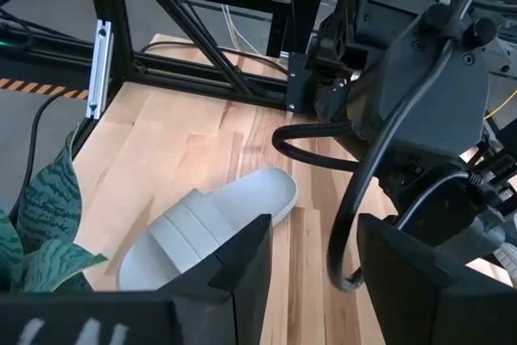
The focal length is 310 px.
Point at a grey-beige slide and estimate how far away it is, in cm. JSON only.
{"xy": [208, 217], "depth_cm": 35.7}
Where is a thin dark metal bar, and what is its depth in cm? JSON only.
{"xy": [199, 37], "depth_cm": 51.7}
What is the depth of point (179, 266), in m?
0.327
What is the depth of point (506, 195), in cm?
20.5
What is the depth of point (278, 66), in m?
0.716
